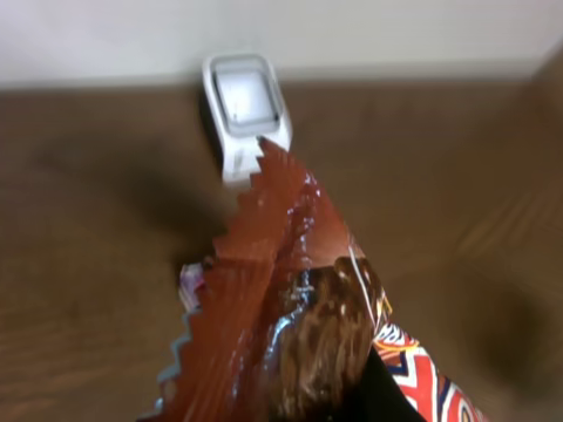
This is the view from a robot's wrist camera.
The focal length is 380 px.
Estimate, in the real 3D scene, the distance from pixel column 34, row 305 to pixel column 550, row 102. About 97.0 centimetres apart.
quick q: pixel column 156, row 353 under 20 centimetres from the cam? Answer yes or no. no
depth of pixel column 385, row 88 Looks like 64.4 centimetres.
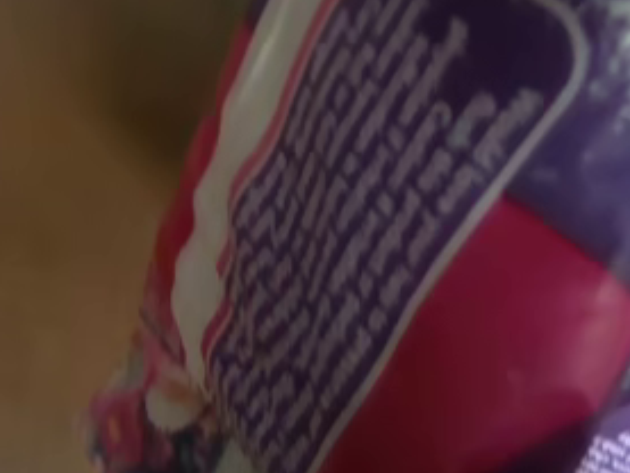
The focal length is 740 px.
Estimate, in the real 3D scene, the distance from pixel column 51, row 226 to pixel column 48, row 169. About 2.7 centimetres apart.
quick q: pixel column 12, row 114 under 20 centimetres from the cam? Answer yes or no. no
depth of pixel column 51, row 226 Looks like 34.1 centimetres.
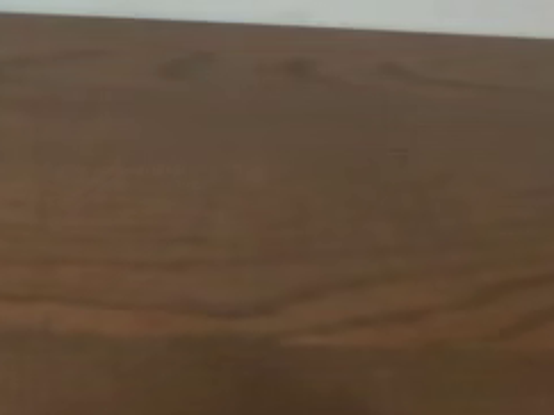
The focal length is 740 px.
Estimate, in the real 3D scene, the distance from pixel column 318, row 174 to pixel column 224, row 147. About 5.9 centimetres apart.
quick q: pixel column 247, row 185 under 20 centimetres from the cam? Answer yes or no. no
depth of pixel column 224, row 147 Looks like 44.9 centimetres.
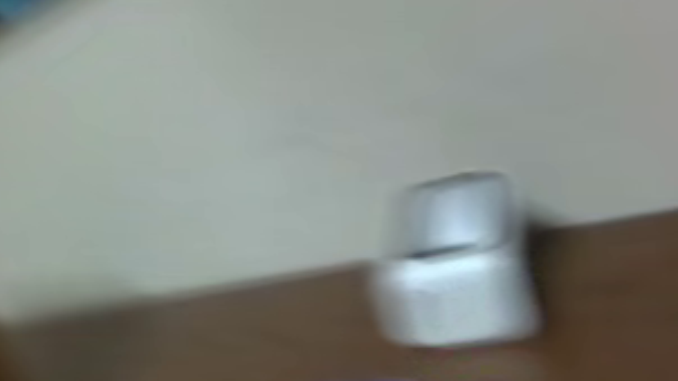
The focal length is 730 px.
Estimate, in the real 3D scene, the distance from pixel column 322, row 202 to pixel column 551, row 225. About 21.3 centimetres apart.
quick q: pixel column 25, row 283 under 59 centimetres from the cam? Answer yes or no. no
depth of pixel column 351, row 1 Looks like 63.0 centimetres.
